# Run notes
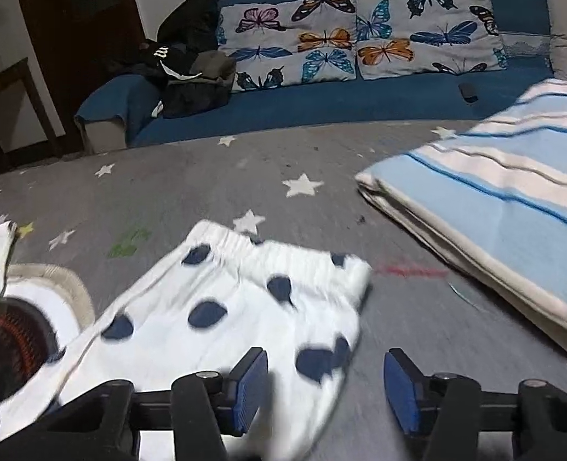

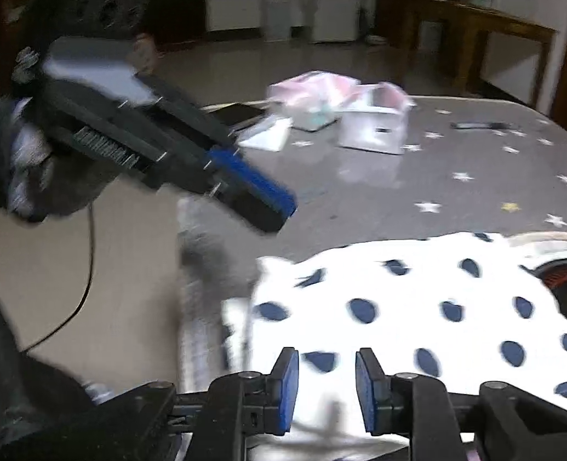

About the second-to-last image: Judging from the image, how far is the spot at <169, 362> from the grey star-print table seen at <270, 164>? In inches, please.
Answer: It's about 7.5 inches.
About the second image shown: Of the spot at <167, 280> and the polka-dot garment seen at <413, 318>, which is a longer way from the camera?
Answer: The more distant is the spot at <167, 280>.
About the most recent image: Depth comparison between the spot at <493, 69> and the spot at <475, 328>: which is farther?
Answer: My answer is the spot at <493, 69>.
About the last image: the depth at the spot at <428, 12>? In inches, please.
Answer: 94.0 inches from the camera.
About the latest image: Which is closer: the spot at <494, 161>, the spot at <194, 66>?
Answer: Pretty sure it's the spot at <494, 161>.
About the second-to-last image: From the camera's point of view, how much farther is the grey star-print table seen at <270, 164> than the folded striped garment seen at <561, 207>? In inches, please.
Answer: The grey star-print table seen at <270, 164> is farther by 6.6 inches.
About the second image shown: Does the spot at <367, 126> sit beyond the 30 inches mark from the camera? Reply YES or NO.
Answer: NO
